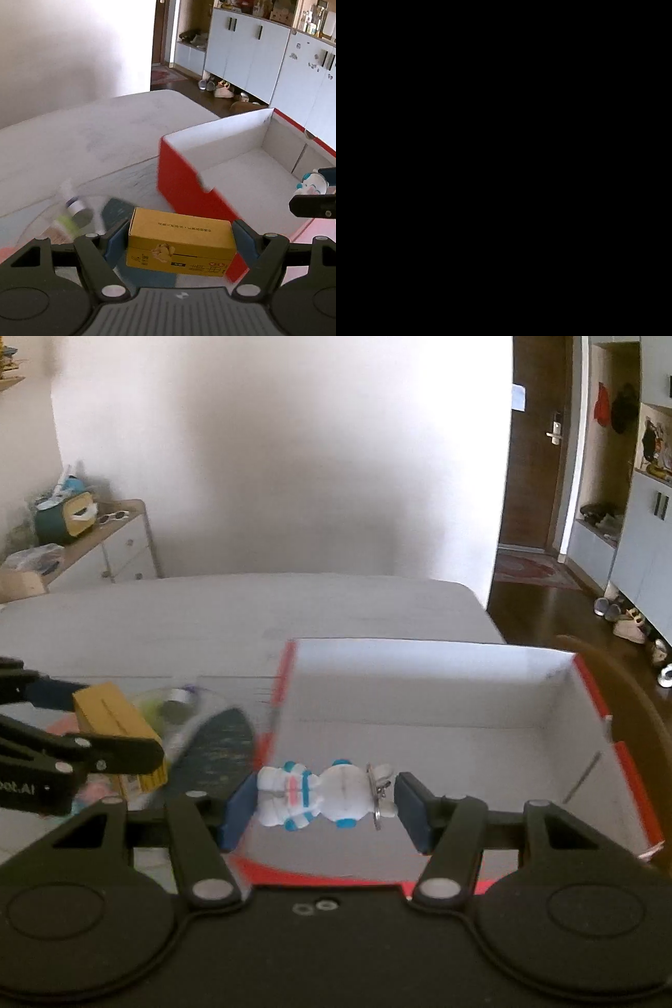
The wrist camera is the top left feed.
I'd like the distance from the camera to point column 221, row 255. Roughly 0.118 metres.
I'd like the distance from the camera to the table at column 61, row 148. Roughly 0.477 metres.
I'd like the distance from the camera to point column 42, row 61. Roughly 0.870 metres.
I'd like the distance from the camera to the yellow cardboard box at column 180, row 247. Roughly 0.117 metres.
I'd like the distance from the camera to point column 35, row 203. Roughly 0.356 metres.
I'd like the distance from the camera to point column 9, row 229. Roughly 0.305 metres.
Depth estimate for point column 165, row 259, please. Close to 0.122 metres.
